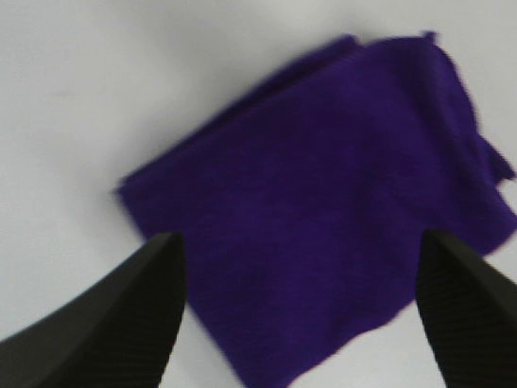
Looking at this frame, should the TCP go left to align with the towel at (320, 220)? Answer yes or no.
no
how far ahead along the gripper direction is the towel at (320, 220)
Tell me briefly.
The towel at (320, 220): 11.0cm.
